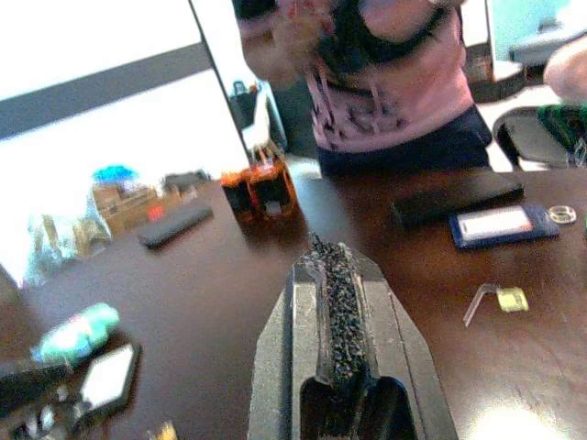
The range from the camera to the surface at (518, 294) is 0.290 meters.
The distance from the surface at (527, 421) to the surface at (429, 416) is 0.203 meters.
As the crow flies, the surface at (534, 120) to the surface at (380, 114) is 0.358 meters.
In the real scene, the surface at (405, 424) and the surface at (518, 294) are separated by 0.284 meters, point to point.
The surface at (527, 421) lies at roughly 0.205 meters from the camera.
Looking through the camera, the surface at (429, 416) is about 0.061 meters away.
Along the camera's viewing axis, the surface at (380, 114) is 0.645 meters out.
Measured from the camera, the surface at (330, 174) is 0.811 meters away.
